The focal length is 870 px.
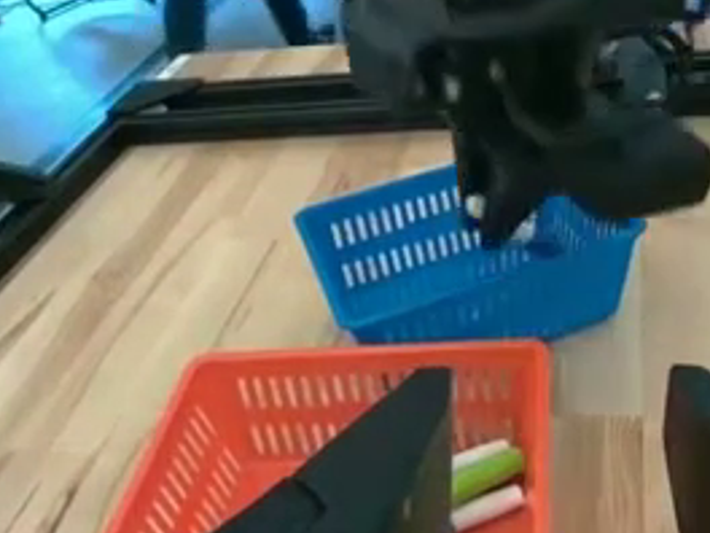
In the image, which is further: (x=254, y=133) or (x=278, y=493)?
(x=254, y=133)

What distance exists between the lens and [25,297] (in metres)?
0.567

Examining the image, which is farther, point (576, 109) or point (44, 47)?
point (44, 47)

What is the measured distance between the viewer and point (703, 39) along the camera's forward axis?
675 mm

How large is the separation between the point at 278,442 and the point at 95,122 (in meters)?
0.420

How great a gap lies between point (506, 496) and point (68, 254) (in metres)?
0.369

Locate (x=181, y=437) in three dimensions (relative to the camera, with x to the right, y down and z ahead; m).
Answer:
(-0.068, 0.068, 0.364)

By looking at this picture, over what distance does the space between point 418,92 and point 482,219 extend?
111mm

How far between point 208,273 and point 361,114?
191 millimetres

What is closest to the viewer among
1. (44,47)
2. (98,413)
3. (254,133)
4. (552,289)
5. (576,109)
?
(576,109)

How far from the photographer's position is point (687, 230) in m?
0.481

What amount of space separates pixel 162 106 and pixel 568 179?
0.504m

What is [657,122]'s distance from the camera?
0.317 metres

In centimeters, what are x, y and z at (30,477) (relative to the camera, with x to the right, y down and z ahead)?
(-14.8, 9.8, 43.2)

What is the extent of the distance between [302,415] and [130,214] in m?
0.295

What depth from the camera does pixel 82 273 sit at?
1.899 feet

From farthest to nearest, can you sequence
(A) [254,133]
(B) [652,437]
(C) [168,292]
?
1. (A) [254,133]
2. (C) [168,292]
3. (B) [652,437]

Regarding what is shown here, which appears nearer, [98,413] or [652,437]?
[652,437]

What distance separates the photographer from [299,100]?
2.335 ft

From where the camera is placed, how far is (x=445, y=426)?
3.53 inches

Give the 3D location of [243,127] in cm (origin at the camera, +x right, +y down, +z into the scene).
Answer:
(-8.4, -10.8, 69.9)

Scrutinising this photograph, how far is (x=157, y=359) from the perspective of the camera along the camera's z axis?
0.486 m

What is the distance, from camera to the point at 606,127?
12.12 inches
